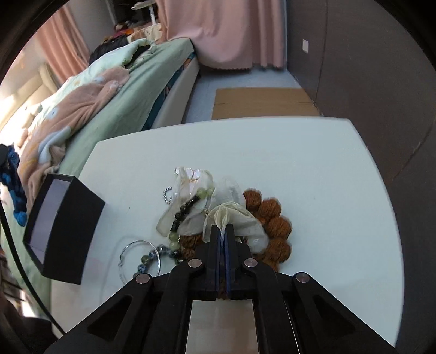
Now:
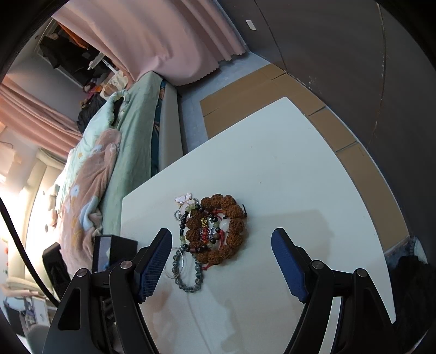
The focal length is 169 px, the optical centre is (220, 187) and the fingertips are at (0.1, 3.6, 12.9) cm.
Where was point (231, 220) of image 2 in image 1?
[277, 238]
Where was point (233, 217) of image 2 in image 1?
[281, 236]
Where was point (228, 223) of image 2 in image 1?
[267, 242]
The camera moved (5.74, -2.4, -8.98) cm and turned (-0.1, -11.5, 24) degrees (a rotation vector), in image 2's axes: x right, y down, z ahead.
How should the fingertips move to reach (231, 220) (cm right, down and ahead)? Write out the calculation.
In image 1: (277, 238)
Lens distortion: small
Without the rotation = (277, 238) rotated by (0.1, 11.5, -24) degrees = (335, 205)
Parallax in x = 335 - 231 = 104 px
Pixels from centre = 335 - 220 = 115 px
Depth = (focal length * move right - pixels from centre * move ahead) / parallax = (169 * 5.74 - 115 * (-8.98)) / 104 = (970.06 - (-1032.7)) / 104 = 2002.76 / 104 = 19.3 cm
Right of the camera = (x - centre x) * depth / focal length = (231 - 220) * 19.3 / 169 = 1.3 cm
Down from the camera = (y - centre y) * depth / focal length = (220 - 187) * 19.3 / 169 = 3.8 cm
From the fingertips = (right, down, depth) - fingertips = (1.3, 3.8, 19.3) - (0.1, 3.6, 12.9) = (1.2, 0.2, 6.4) cm
Between the fingers? no
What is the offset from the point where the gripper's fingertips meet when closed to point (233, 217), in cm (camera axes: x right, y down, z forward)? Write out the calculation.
In image 1: (281, 236)
Lens distortion: small
Without the rotation = (281, 236) rotated by (0.1, 11.5, -24) degrees = (339, 201)
Parallax in x = 339 - 233 = 106 px
Pixels from centre = 339 - 220 = 119 px
Depth = (focal length * move right - pixels from centre * move ahead) / parallax = (169 * 5.74 - 119 * (-8.98)) / 106 = (970.06 - (-1068.62)) / 106 = 2038.68 / 106 = 19.2 cm
Right of the camera = (x - centre x) * depth / focal length = (233 - 220) * 19.2 / 169 = 1.5 cm
Down from the camera = (y - centre y) * depth / focal length = (217 - 187) * 19.2 / 169 = 3.4 cm
From the fingertips = (right, down, depth) - fingertips = (1.5, 3.4, 19.2) - (0.1, 3.6, 12.9) = (1.4, -0.2, 6.3) cm
Between the fingers? no
